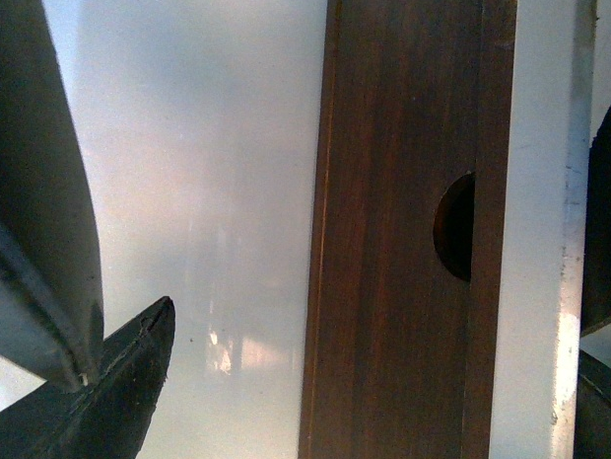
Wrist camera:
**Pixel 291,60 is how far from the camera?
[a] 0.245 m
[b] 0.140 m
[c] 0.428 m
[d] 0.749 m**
[a] 0.245 m

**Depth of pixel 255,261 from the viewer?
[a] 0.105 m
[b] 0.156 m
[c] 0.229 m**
[c] 0.229 m

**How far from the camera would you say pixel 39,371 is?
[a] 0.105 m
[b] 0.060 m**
[b] 0.060 m

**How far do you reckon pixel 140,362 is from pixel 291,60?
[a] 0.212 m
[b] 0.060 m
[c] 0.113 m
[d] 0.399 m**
[a] 0.212 m

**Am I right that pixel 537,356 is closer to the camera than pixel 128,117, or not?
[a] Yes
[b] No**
[a] Yes

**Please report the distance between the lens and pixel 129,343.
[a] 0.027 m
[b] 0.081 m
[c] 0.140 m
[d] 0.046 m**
[b] 0.081 m

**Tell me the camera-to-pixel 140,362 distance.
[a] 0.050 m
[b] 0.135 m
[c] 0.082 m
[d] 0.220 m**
[c] 0.082 m

